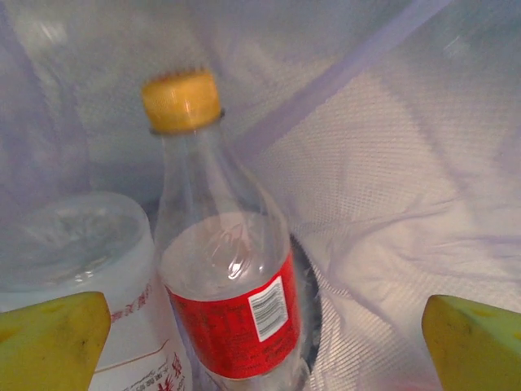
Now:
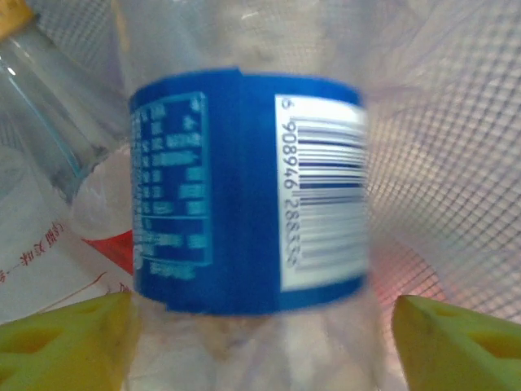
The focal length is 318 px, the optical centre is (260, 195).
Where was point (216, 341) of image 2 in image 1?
out of view
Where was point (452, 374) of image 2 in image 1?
on the gripper
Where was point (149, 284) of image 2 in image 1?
moved
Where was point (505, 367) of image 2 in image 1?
on the gripper
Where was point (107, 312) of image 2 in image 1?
on the gripper
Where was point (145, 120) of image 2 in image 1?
moved
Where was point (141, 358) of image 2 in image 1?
out of view
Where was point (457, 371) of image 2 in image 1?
on the gripper
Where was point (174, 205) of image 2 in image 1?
moved
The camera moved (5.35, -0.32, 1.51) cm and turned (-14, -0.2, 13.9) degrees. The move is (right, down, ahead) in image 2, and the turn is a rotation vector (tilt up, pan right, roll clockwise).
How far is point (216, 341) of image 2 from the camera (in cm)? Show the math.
Same point in image 1: out of view, so can't triangulate
Depth by eye ≈ 8.1 cm
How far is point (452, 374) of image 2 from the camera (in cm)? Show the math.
Same point in image 1: it moves with the camera, so can't triangulate
Depth by eye ≈ 6.6 cm
